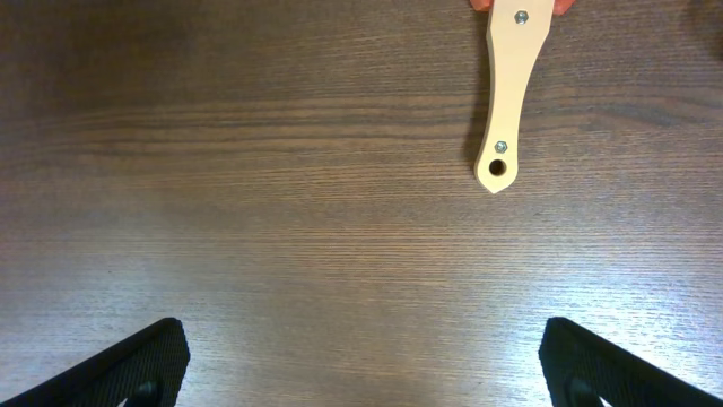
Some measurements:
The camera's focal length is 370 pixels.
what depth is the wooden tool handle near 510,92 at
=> Maybe 8.8 in.
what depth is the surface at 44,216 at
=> Maybe 12.4 in.
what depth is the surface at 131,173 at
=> Maybe 11.5 in.
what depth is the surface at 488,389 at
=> Maybe 10.7 in.
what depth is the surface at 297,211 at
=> Maybe 10.8 in.
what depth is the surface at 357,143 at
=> Maybe 10.2 in.
